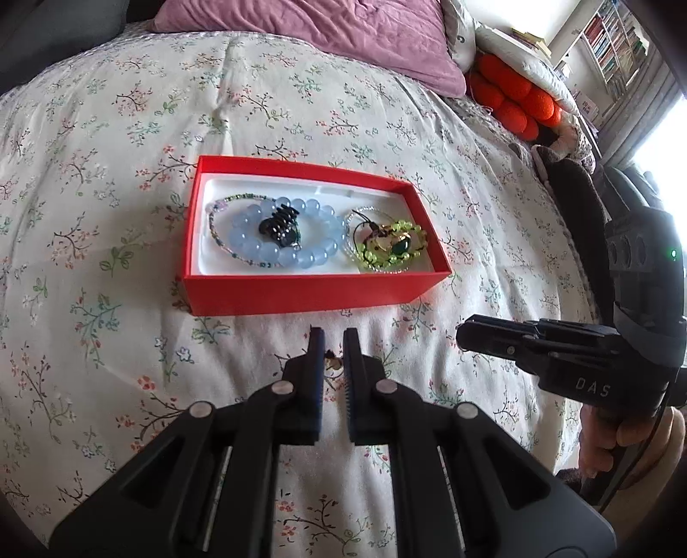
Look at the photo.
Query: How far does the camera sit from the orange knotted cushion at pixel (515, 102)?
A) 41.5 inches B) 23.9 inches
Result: B) 23.9 inches
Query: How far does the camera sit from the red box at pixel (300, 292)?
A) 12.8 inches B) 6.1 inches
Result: B) 6.1 inches
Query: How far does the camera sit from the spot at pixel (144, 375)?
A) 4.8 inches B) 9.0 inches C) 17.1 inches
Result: A) 4.8 inches
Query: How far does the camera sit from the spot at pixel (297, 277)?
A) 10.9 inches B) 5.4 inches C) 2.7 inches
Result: B) 5.4 inches
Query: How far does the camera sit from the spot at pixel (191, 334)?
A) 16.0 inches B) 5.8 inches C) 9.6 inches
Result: B) 5.8 inches
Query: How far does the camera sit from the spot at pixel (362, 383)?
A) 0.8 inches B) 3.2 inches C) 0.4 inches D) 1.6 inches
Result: B) 3.2 inches
